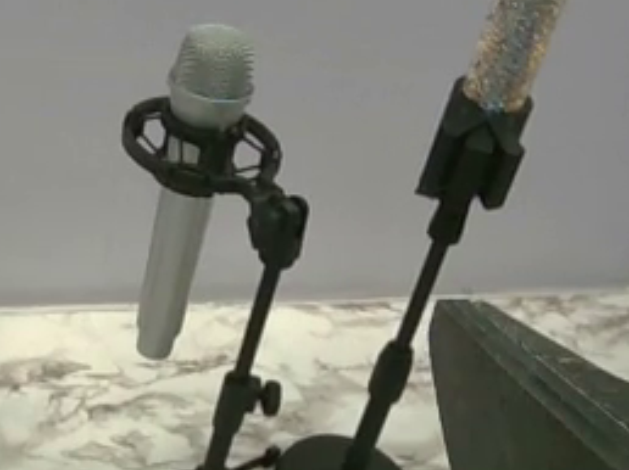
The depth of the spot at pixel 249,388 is 0.580 m.
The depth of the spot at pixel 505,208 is 0.988 m.
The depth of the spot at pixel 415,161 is 0.909 m.
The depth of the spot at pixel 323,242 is 0.922 m.
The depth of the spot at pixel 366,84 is 0.835 m.
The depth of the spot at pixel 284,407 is 0.808 m.
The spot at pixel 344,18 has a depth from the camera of 0.788 m.
